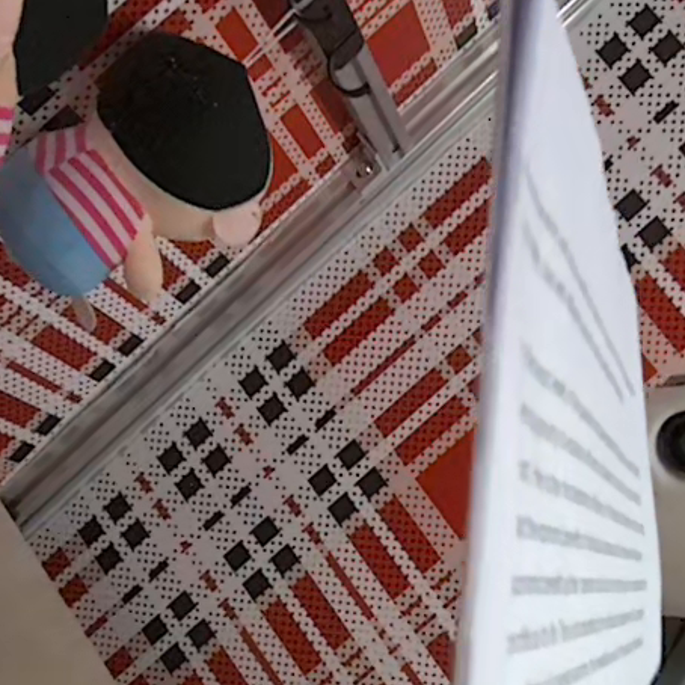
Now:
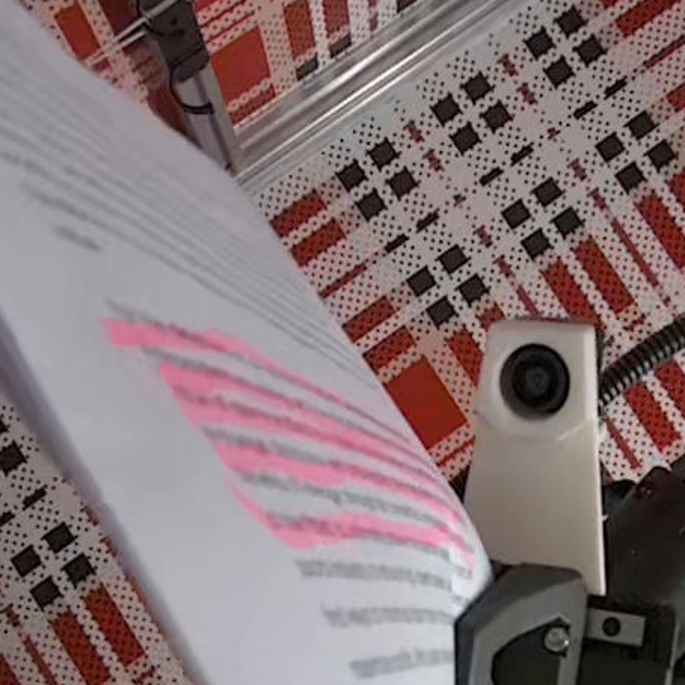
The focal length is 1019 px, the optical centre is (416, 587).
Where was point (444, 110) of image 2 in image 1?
[611, 52]
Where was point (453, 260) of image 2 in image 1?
[631, 206]
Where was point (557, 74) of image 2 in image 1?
out of view
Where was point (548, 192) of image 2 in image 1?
out of view
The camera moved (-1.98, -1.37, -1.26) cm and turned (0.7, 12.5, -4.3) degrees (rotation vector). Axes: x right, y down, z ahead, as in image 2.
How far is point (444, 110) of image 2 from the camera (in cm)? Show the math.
Match in image 1: (611, 52)
Lens distortion: small, but non-square pixels can throw off triangulation
Depth by eye ≈ 90.9 cm
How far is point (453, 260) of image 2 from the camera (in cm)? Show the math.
Match in image 1: (631, 206)
Lens distortion: small, but non-square pixels can throw off triangulation
Depth by eye ≈ 89.9 cm
